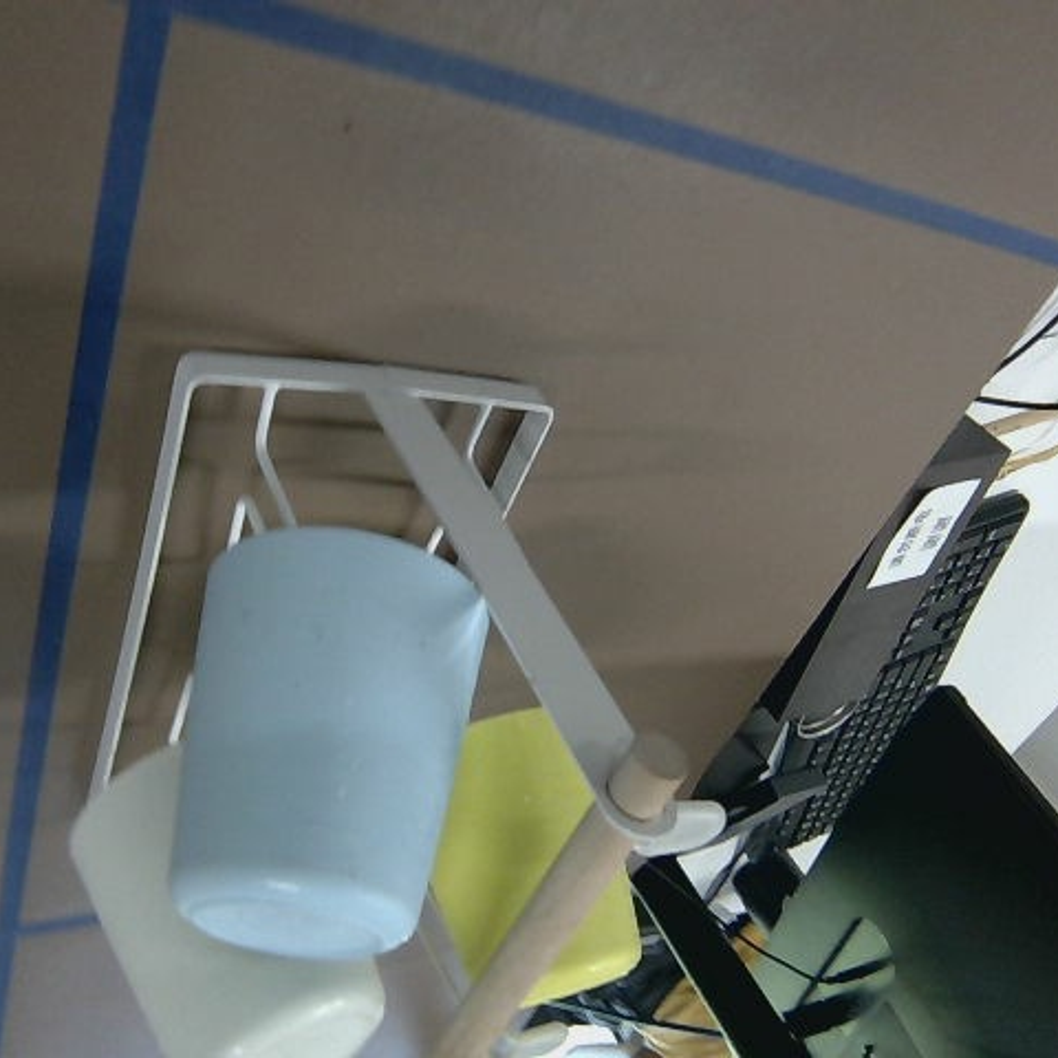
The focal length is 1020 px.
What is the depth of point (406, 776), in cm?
23.6
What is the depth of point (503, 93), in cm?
29.1
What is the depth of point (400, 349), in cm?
33.5
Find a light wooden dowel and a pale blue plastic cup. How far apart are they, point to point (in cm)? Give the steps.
Light wooden dowel: pixel (646, 776), depth ~ 21.7 cm
Pale blue plastic cup: pixel (344, 638), depth ~ 23.8 cm
Difference in the image plane ~ 7.2 cm
Depth difference = 23.8 - 21.7 = 2.1 cm
Total distance = sqrt(difference in the image plane**2 + depth difference**2) = sqrt(7.2**2 + 2.1**2) = 7.5 cm
